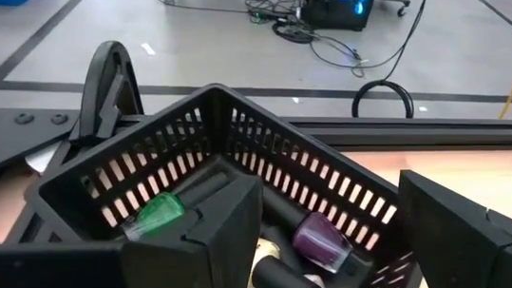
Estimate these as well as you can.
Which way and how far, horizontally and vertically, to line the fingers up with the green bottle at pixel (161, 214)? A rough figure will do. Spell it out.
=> left: eighty-five millimetres, down: forty-five millimetres
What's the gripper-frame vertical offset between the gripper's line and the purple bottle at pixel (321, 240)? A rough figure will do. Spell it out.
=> down: fifty-eight millimetres
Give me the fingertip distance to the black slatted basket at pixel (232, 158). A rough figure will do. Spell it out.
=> one hundred sixteen millimetres
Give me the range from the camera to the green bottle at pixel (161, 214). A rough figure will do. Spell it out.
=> one hundred sixty-five millimetres
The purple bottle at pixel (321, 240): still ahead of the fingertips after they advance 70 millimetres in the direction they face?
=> no
